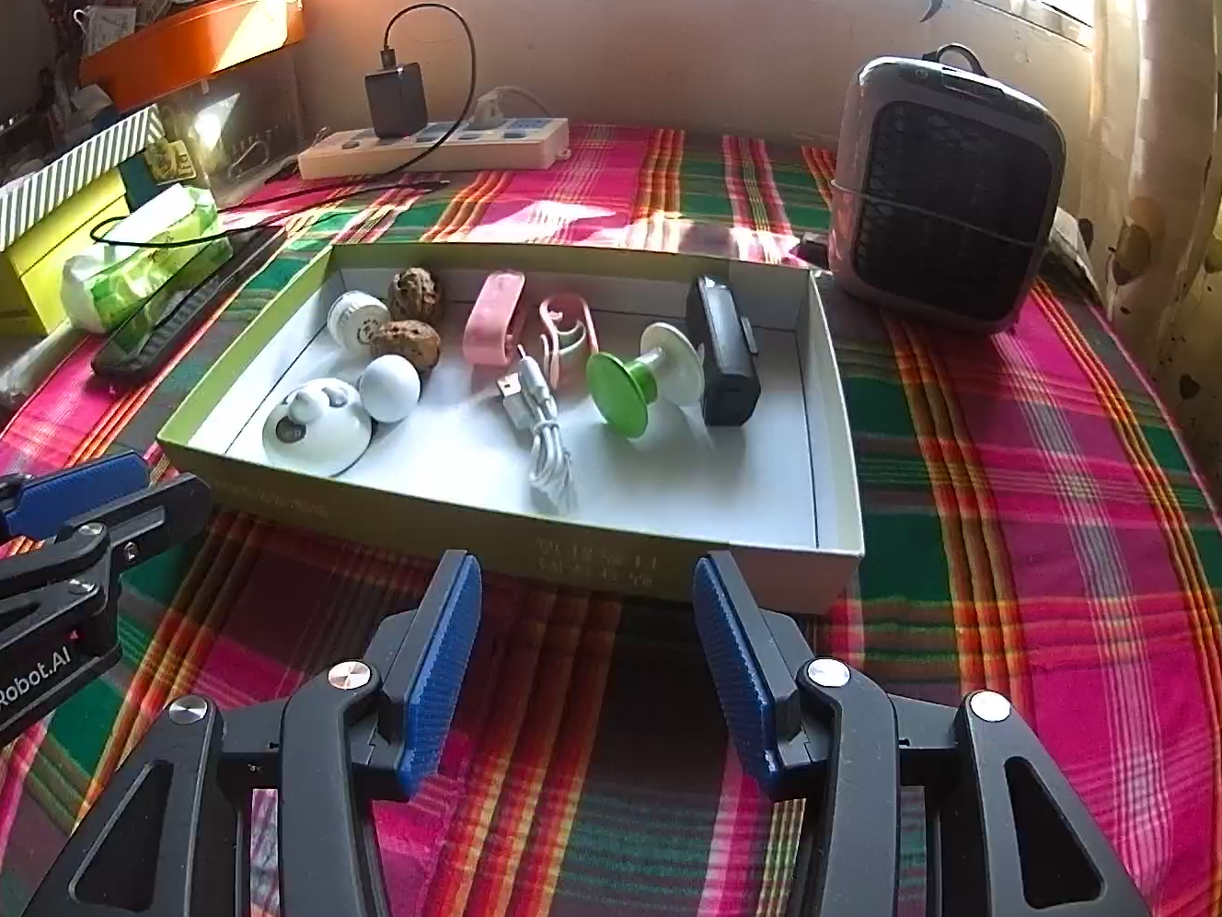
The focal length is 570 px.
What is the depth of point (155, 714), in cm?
13.2
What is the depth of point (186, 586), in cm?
16.8
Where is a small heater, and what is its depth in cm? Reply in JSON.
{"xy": [951, 164], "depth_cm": 19.7}
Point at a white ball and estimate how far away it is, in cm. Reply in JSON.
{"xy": [389, 384], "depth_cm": 21.2}
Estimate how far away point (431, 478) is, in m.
0.200
